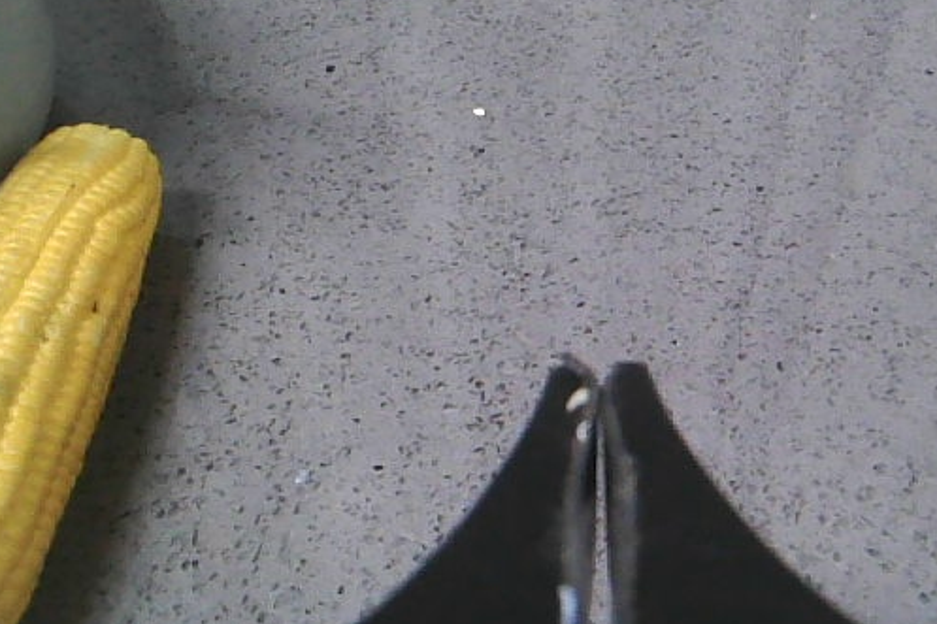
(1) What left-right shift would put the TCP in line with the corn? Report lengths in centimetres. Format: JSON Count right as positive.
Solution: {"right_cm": -14.2}
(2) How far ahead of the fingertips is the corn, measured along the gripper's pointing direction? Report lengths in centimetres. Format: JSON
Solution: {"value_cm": 13.7}
